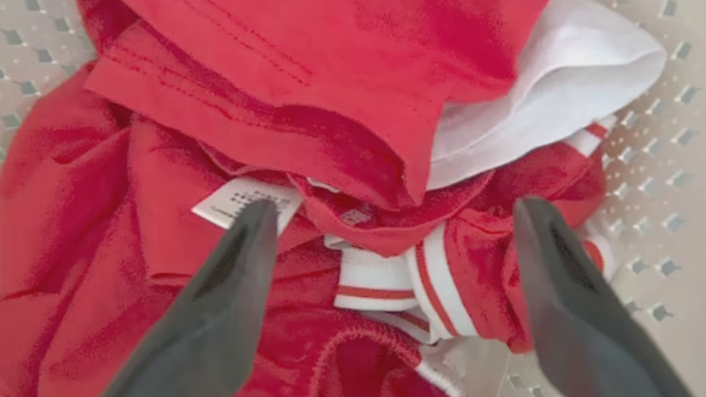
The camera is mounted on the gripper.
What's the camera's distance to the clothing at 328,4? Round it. 16 centimetres.
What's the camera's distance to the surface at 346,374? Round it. 20 centimetres.
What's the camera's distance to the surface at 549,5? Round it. 17 centimetres.
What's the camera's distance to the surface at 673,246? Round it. 17 centimetres.
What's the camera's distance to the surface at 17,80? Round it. 18 centimetres.
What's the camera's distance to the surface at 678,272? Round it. 16 centimetres.
